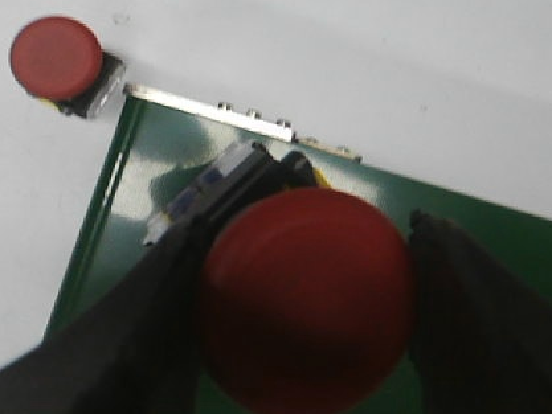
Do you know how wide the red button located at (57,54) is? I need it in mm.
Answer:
Roughly 37 millimeters.
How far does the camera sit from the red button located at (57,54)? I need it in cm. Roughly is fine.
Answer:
Roughly 28 centimeters.
